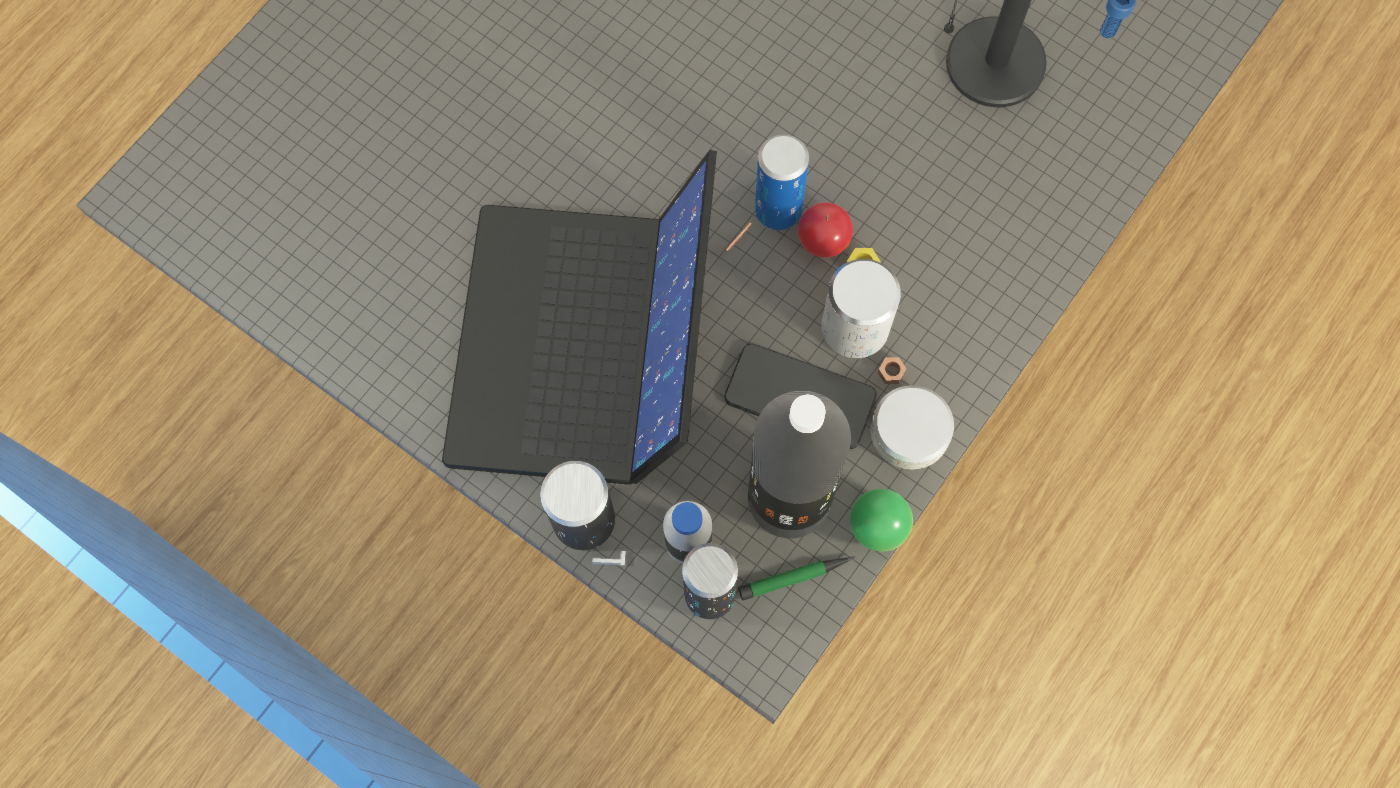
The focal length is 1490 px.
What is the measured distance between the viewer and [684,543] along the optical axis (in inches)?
57.76

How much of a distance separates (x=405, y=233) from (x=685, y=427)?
465 mm

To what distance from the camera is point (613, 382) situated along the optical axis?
159.6 centimetres

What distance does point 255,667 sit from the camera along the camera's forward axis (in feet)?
4.443

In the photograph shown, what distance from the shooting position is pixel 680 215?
5.102 ft

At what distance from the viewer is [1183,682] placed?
2154 millimetres

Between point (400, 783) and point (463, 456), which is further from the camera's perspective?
point (463, 456)

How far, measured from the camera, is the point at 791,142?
60.92 inches

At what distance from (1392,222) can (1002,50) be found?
104.7cm

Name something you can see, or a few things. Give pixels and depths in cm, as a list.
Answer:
- hex key (612,561): 154.3 cm
- laptop (580,338): 161.2 cm

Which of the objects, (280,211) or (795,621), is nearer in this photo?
(795,621)

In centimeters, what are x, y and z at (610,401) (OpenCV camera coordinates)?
(-9.6, 0.8, 159.0)

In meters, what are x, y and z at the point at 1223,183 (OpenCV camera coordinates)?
(0.845, -0.340, 2.396)

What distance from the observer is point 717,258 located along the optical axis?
5.424 feet

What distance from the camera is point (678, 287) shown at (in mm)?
1506

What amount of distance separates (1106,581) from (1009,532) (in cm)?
15.7

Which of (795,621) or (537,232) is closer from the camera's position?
(795,621)

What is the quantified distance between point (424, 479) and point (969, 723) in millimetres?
885
